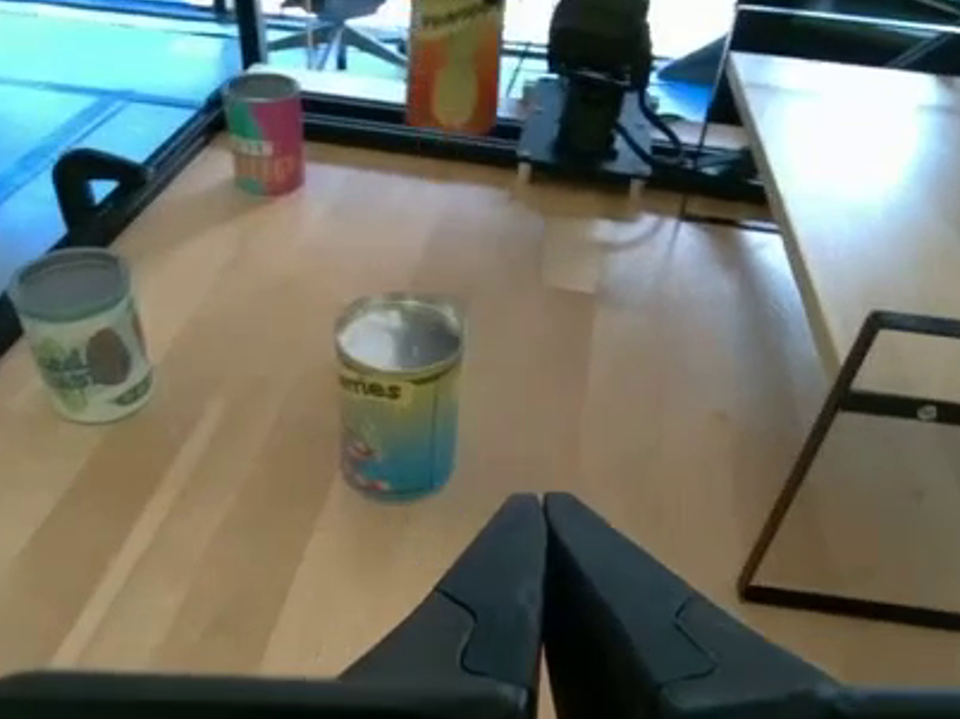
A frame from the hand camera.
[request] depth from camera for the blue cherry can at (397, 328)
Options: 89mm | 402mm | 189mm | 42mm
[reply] 402mm
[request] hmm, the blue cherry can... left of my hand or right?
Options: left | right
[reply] left
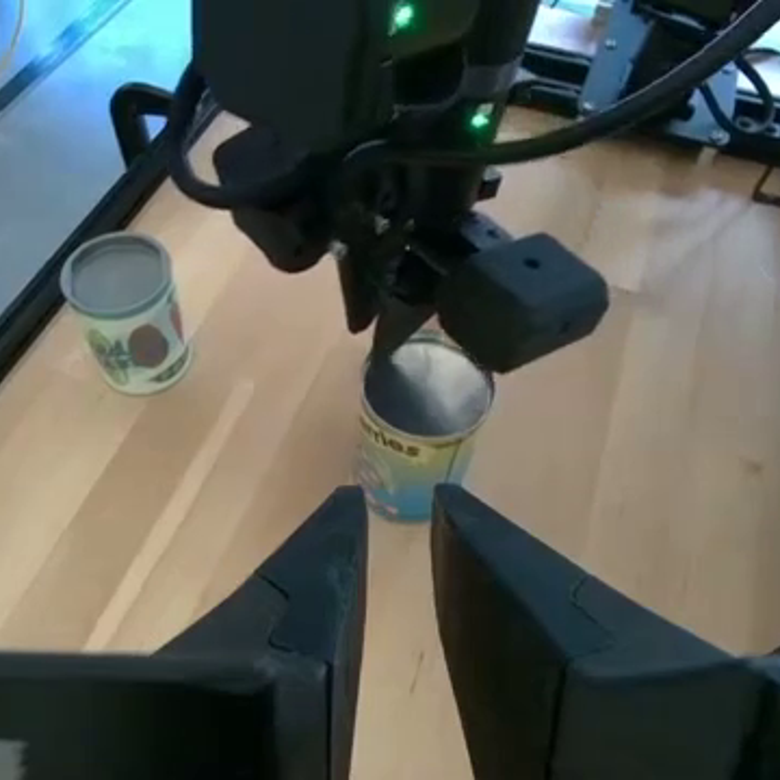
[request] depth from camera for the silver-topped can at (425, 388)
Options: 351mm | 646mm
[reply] 351mm
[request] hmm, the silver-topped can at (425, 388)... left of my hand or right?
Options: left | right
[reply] right
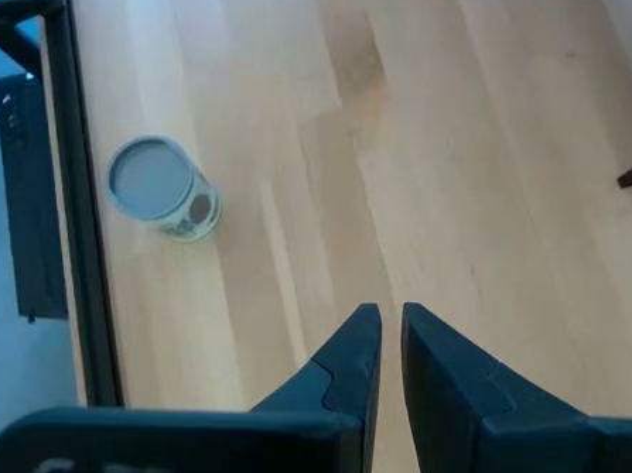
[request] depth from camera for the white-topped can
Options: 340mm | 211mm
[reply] 340mm
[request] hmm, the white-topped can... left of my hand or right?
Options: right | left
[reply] left
